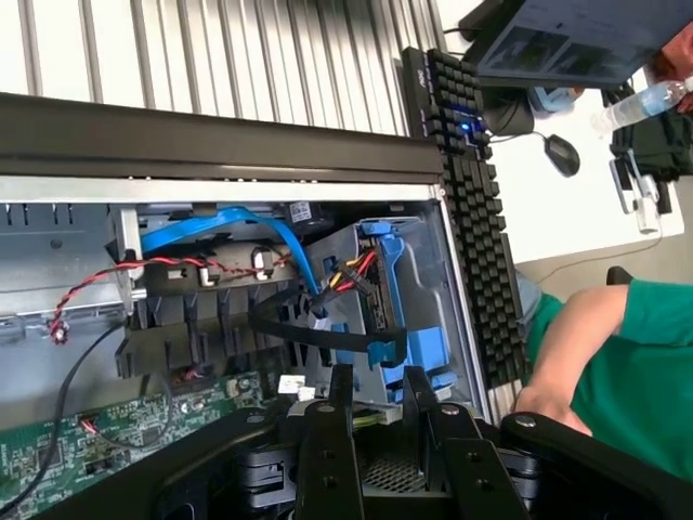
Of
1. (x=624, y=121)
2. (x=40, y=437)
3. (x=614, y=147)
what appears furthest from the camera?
(x=614, y=147)

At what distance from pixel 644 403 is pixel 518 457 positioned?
0.799m

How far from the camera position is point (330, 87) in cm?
47.6

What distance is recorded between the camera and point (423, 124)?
1.685 ft

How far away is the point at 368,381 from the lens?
264 mm

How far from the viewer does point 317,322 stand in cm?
29.5

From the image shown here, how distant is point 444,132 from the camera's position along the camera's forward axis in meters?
0.517

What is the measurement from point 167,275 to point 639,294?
0.763 metres

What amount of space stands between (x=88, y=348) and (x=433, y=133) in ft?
1.371

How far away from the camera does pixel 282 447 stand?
0.098m

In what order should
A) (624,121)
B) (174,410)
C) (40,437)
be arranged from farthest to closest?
(624,121)
(174,410)
(40,437)

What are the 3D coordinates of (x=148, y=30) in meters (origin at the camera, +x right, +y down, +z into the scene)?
(-0.174, -0.206, 0.371)

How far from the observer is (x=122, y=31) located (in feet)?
1.180

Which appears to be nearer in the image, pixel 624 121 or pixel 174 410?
pixel 174 410

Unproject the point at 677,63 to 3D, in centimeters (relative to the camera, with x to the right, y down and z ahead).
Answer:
(233.6, -142.0, 297.5)

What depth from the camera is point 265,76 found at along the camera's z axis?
1.421 feet

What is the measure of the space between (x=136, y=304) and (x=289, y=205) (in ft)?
0.346

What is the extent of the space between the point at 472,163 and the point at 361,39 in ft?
0.671

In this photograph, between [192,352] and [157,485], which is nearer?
[157,485]

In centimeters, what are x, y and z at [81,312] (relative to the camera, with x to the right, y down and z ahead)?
(-14.9, 2.7, 23.9)

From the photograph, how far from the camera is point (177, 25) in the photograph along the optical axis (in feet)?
1.268

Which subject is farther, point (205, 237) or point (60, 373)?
point (60, 373)

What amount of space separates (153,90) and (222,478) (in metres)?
0.368
